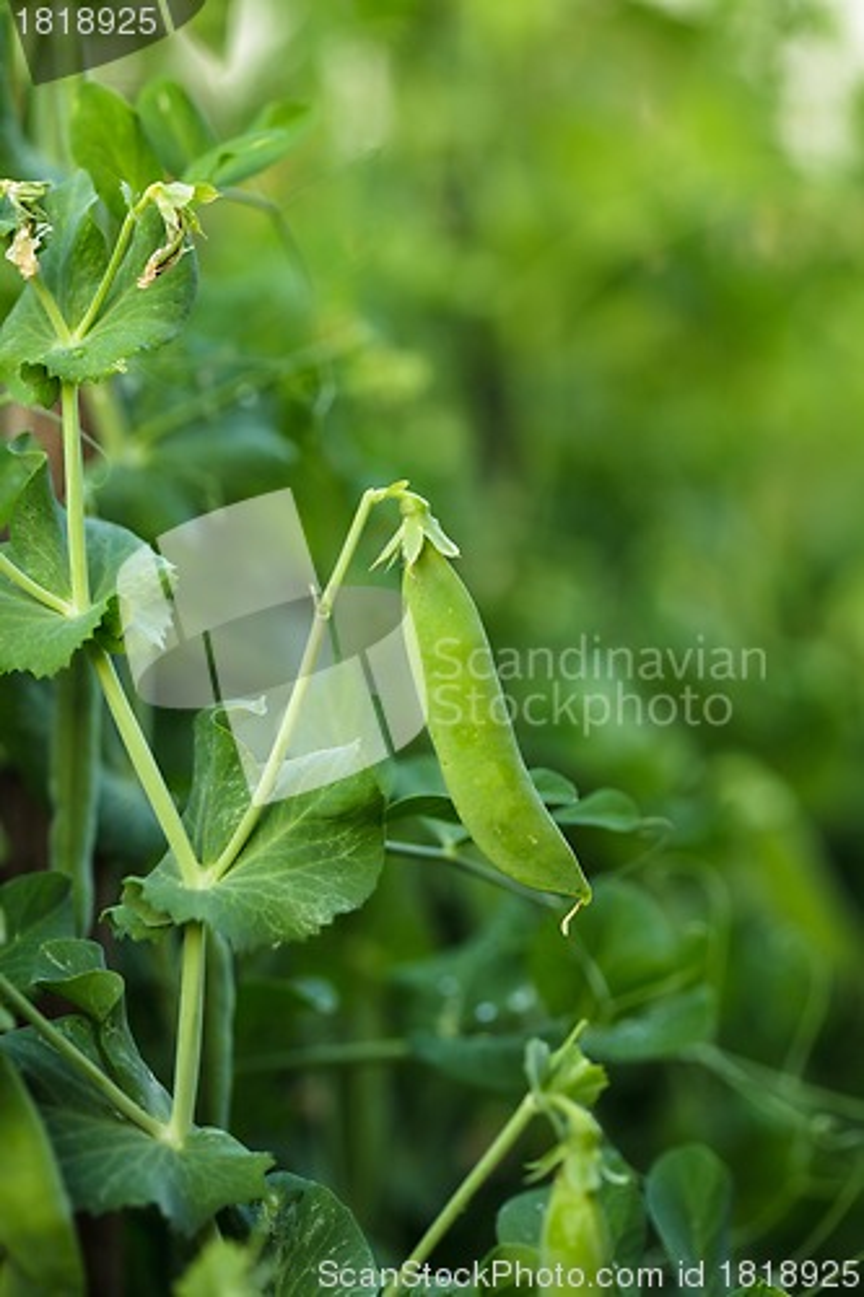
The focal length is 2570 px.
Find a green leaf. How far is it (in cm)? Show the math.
Pixel: (276, 857)
Edge pixels: (133, 880), (382, 846)
Size in pixels = √((382 - 133)² + (880 - 846)²) = 251 px
Real size ≈ 4.5 cm
Depth = focal length × real size / size in pixels = 2570 × 4.5 / 251 = 46.1 cm
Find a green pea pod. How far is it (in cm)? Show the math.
Pixel: (481, 735)
Edge pixels: (413, 559), (540, 891)
Size in pixels = √((540 - 413)² + (891 - 559)²) = 355 px
Real size ≈ 6.3 cm
Depth = focal length × real size / size in pixels = 2570 × 6.3 / 355 = 45.6 cm
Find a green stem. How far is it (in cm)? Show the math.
Pixel: (302, 686)
Edge pixels: (219, 878), (380, 488)
Size in pixels = √((380 - 219)² + (878 - 488)²) = 422 px
Real size ≈ 7.4 cm
Depth = focal length × real size / size in pixels = 2570 × 7.4 / 422 = 45.1 cm
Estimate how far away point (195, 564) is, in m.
0.555
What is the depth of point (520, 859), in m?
0.460
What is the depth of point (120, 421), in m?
0.591
